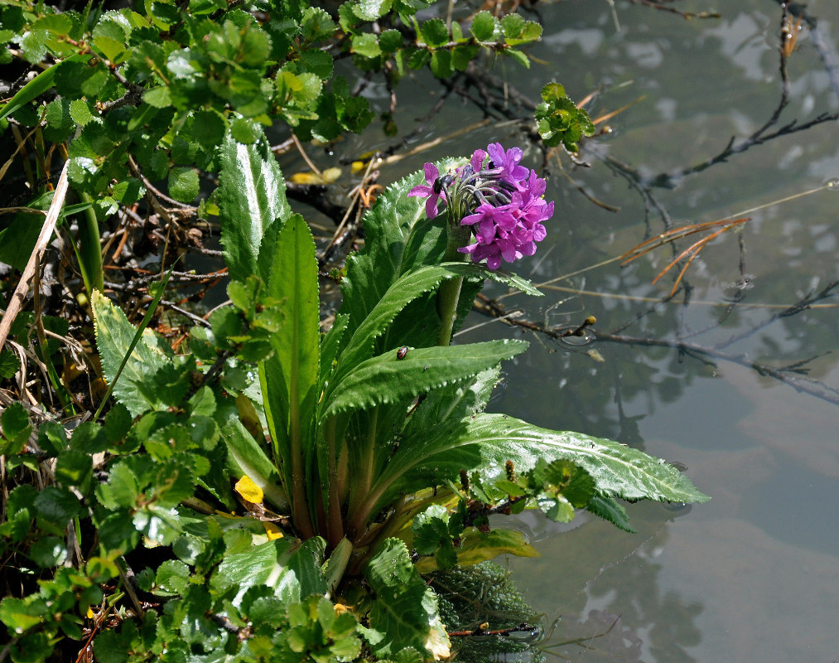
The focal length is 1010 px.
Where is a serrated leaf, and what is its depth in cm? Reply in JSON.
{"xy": [526, 452], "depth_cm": 41.4}
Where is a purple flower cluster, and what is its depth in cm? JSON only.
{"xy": [492, 203], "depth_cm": 40.9}
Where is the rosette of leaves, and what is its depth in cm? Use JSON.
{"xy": [349, 408], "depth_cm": 42.4}
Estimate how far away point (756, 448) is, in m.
0.533
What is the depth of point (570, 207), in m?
0.631
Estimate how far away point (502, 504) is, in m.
0.374
